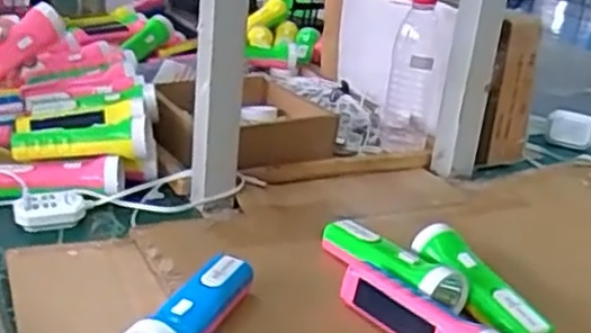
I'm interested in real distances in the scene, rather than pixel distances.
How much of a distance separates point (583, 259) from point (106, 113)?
59.9 centimetres

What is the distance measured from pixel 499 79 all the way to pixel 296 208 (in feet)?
1.15

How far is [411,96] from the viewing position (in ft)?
3.96

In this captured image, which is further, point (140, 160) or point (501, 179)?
point (501, 179)

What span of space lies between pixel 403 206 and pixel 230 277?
366mm

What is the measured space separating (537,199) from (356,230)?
317 mm

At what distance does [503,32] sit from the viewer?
1063mm

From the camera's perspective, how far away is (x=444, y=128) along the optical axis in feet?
3.73

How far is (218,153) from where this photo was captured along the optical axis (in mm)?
919

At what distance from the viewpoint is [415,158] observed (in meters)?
1.14

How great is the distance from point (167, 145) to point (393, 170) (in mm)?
316

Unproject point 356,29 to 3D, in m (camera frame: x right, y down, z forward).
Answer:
(0.105, -0.237, 1.375)

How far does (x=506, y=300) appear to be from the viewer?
0.74 metres

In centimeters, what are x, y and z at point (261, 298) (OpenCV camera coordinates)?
(-3.3, 12.8, 75.2)

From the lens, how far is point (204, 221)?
0.88 m

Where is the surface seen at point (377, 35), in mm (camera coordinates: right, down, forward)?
(135, -216, 1310)

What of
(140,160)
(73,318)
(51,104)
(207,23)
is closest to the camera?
(73,318)

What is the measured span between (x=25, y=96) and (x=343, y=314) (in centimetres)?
60.4

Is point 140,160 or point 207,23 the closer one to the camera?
point 207,23

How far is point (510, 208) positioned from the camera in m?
1.01

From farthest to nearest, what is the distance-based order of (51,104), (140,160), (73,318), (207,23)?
(51,104), (140,160), (207,23), (73,318)

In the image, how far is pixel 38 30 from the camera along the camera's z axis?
1044 millimetres

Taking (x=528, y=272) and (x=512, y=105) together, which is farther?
(x=512, y=105)
